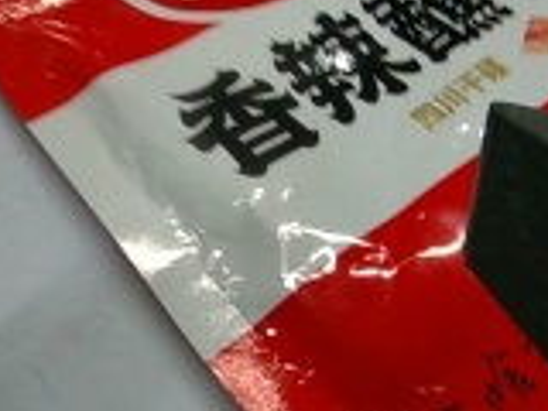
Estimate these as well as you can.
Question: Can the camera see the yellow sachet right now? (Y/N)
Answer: N

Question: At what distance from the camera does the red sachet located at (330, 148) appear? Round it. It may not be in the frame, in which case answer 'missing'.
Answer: 0.15 metres

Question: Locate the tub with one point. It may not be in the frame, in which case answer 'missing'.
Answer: missing

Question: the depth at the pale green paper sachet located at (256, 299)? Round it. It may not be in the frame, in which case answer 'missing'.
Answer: missing

